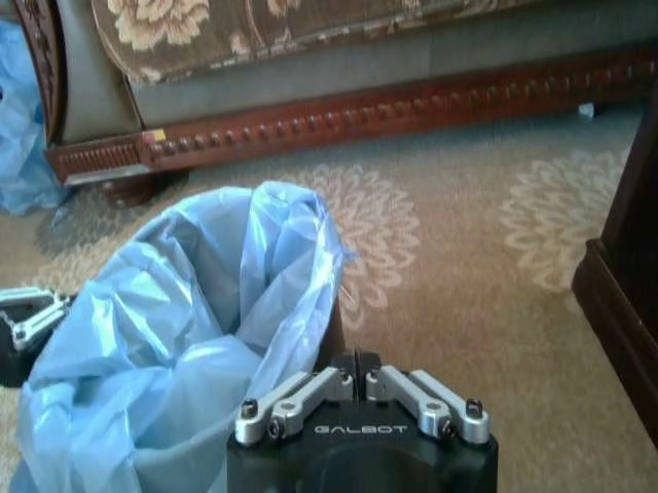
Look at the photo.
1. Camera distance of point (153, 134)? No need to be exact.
Roughly 31 in.
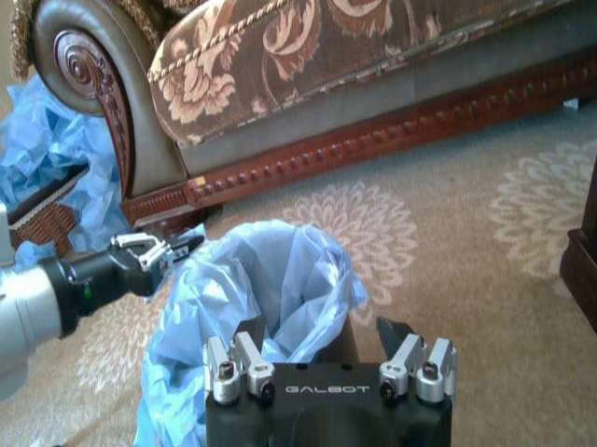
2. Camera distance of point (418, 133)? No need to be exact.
Roughly 31 in.
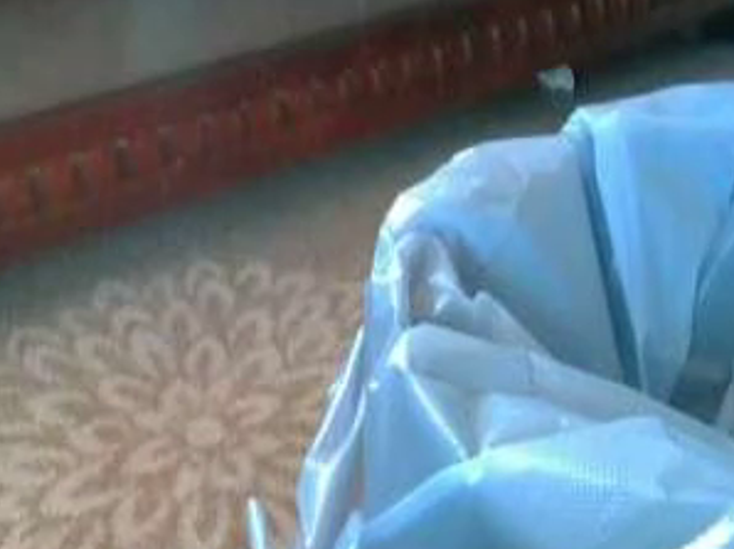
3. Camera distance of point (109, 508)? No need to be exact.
Roughly 21 in.
